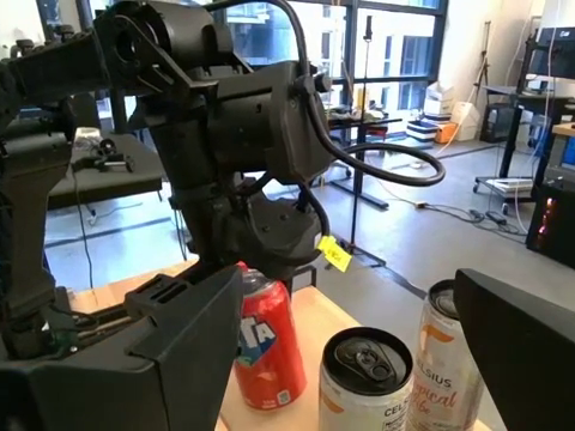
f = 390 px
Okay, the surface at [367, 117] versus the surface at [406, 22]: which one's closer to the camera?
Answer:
the surface at [367, 117]
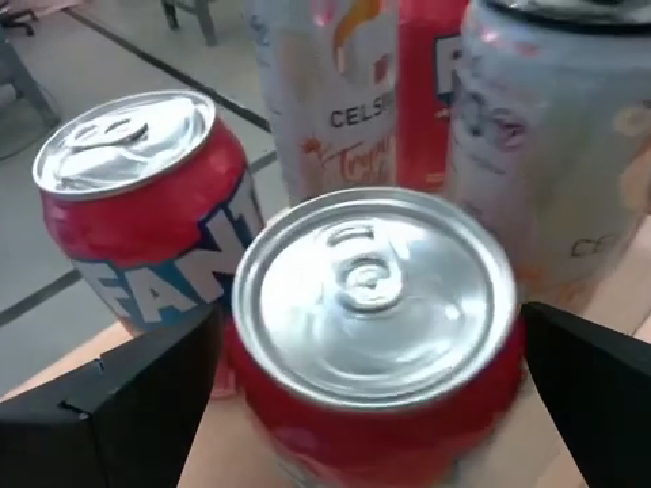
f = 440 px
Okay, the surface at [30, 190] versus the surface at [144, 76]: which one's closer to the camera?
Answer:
the surface at [30, 190]
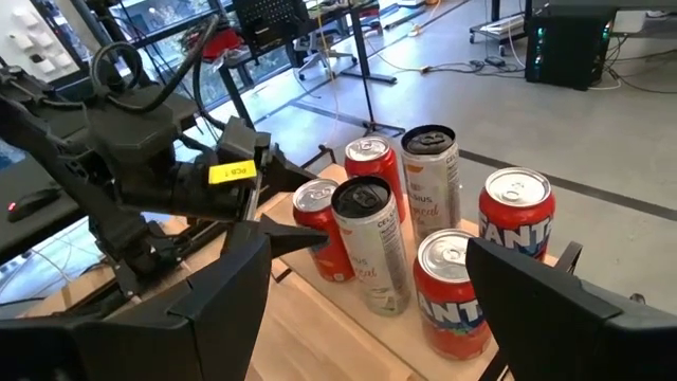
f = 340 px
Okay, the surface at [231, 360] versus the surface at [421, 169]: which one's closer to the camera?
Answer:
the surface at [231, 360]
